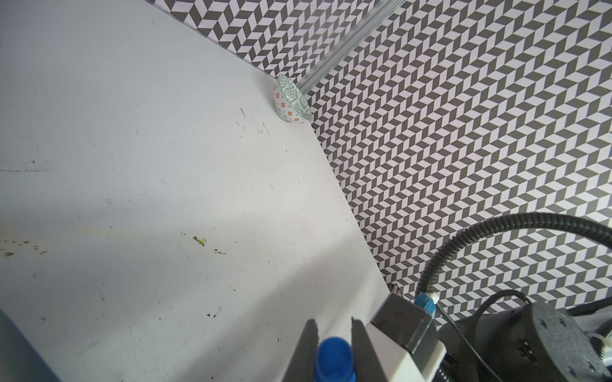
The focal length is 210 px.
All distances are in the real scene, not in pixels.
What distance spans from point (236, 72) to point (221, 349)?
1.647 ft

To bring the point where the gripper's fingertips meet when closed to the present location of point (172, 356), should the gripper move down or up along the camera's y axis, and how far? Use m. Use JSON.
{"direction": "down", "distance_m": 0.080}

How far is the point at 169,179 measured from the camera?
256mm

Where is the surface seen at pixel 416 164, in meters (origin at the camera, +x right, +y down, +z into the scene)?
(0.291, -0.104, 0.647)

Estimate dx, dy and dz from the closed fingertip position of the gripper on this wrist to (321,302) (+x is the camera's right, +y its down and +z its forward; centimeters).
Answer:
(0.2, 12.2, 29.5)

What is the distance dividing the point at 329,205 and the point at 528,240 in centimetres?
53.4

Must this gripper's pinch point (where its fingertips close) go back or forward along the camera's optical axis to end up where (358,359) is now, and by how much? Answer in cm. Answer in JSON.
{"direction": "back", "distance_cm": 2.6}

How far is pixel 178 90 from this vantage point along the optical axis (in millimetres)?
325

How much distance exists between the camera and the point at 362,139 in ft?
2.296

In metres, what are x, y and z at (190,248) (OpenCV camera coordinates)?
(-0.148, 0.051, 0.243)

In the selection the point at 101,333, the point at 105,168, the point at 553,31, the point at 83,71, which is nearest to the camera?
the point at 101,333

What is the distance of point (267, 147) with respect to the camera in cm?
45.6

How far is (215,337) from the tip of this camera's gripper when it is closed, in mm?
191

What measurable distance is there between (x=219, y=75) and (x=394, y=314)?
489mm

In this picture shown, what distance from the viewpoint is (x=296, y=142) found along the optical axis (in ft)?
1.935

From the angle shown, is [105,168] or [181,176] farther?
[181,176]

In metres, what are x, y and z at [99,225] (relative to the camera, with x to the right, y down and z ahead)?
(-0.196, 0.020, 0.189)

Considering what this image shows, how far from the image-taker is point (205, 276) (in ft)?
0.798

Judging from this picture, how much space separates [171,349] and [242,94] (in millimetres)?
439

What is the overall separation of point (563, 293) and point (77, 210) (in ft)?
3.075

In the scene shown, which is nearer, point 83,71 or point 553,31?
point 83,71

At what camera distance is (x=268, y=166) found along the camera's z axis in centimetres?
43.1

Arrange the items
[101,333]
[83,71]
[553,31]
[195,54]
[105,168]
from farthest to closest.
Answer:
[553,31]
[195,54]
[83,71]
[105,168]
[101,333]

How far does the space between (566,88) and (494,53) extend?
0.173 m

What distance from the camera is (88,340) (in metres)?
0.158

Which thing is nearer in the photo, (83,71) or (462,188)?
(83,71)

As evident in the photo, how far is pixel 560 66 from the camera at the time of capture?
49.4 cm
